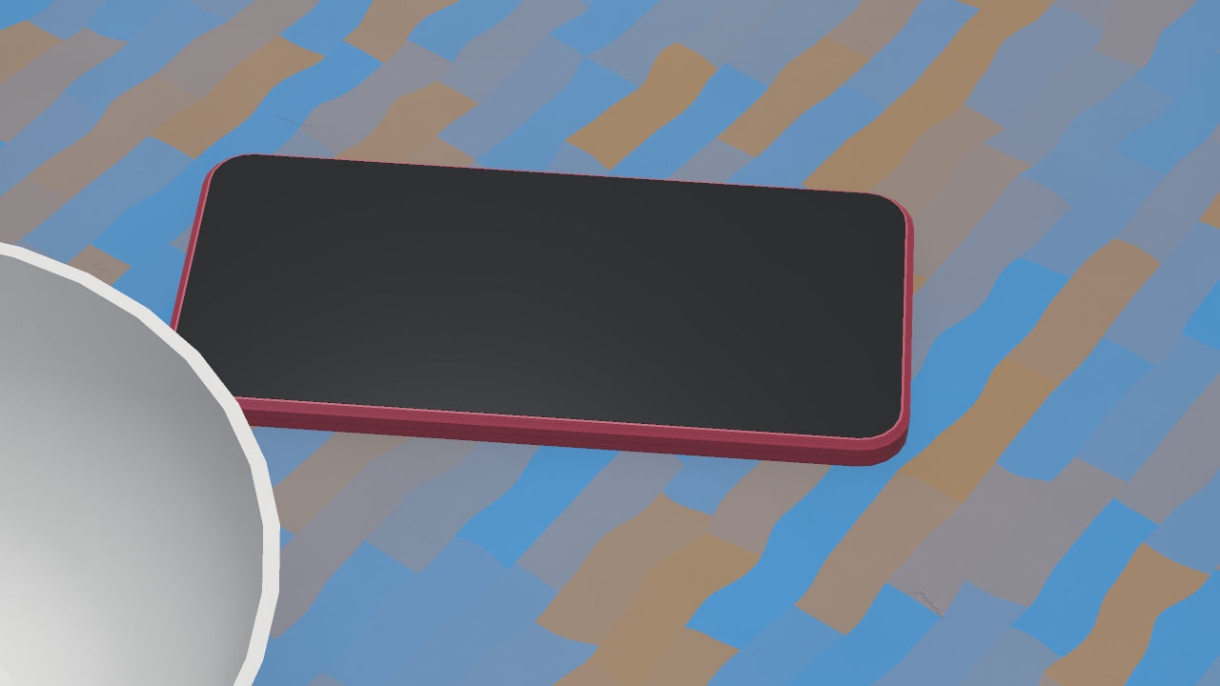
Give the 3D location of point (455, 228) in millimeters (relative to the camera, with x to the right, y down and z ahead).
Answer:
(-33, -25, 711)

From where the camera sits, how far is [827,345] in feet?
2.260

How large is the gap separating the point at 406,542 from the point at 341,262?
0.237 feet

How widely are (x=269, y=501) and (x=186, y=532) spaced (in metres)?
0.033

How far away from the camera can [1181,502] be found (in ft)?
2.204

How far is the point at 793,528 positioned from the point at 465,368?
7.6 centimetres

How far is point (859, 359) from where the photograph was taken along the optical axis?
686 millimetres

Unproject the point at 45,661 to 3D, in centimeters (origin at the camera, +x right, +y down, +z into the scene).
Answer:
(-10.8, 6.1, 63.4)

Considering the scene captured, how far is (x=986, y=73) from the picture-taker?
0.758m

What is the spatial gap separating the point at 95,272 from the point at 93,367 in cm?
7.7

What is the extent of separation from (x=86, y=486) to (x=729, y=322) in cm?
14.0

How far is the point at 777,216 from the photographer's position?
71.4 centimetres

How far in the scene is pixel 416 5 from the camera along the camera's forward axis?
0.772 meters

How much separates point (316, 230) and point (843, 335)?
4.55 inches

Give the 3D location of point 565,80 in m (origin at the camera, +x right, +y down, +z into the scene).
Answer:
(-0.010, -0.060, 0.755)

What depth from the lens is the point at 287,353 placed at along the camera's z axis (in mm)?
685

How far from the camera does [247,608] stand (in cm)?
59.3

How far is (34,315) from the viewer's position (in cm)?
64.2

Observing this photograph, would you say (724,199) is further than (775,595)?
Yes

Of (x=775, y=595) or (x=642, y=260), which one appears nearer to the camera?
(x=775, y=595)
